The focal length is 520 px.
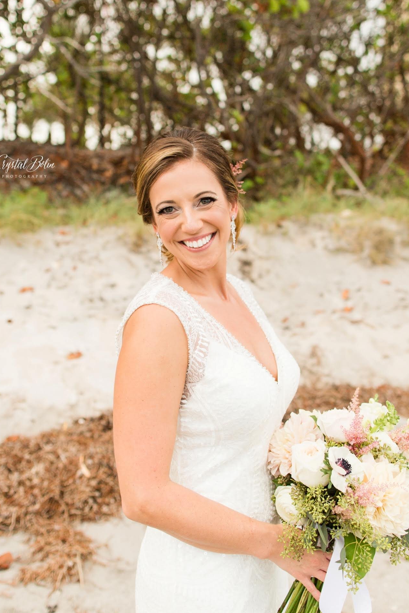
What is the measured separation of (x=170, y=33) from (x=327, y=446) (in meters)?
7.12

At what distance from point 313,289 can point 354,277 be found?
568 millimetres

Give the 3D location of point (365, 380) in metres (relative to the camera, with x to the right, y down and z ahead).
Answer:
(1.69, 0.78, 5.41)

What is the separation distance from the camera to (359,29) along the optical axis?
795cm

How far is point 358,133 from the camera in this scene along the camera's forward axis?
8.74 metres

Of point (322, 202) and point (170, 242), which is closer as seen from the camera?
point (170, 242)

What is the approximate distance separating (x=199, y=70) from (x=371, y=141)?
325 cm

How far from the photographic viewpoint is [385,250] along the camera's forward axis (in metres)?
6.84

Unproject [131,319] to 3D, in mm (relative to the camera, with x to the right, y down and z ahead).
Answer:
(-219, 41, 1562)

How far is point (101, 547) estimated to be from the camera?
3.40 m

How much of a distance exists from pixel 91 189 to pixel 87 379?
3474 millimetres

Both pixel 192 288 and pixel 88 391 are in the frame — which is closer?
pixel 192 288

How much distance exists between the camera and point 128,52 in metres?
7.27

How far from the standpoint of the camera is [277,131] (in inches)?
325

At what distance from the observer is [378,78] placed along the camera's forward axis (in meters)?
8.42

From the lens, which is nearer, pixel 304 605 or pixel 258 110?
pixel 304 605

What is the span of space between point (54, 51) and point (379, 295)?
5.49 meters

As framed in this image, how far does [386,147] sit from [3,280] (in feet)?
22.4

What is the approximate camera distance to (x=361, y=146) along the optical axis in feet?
26.0

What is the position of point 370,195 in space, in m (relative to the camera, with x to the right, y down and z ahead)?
(2.45, -1.63, 7.74)

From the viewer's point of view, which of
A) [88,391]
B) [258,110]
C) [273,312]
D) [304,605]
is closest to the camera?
[304,605]

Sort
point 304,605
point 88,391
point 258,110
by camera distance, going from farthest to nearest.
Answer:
point 258,110, point 88,391, point 304,605

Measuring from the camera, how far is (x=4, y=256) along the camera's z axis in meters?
5.92
